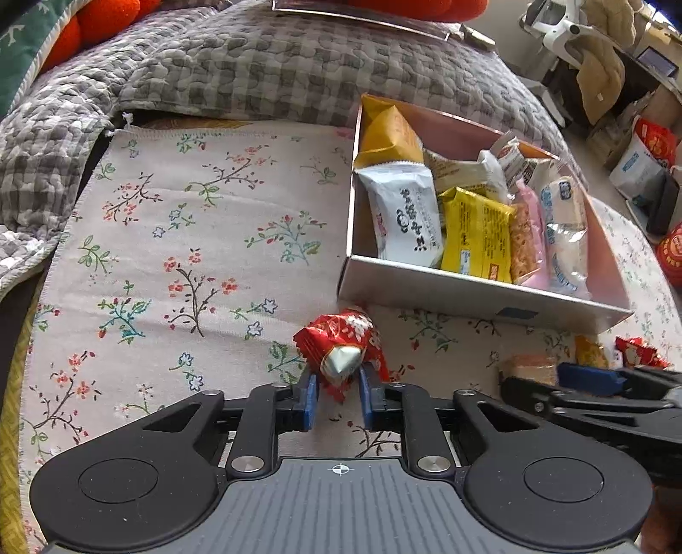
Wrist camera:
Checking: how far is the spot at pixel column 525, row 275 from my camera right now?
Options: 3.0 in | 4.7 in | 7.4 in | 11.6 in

7.4 in

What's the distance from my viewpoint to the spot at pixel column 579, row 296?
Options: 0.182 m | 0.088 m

0.182 m

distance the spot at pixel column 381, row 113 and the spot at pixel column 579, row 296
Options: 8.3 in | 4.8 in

8.3 in

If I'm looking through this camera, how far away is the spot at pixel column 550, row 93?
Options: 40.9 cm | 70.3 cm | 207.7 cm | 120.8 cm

120.8 cm

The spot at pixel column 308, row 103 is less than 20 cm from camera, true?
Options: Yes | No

No

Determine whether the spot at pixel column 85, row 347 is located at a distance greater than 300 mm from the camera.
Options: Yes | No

No

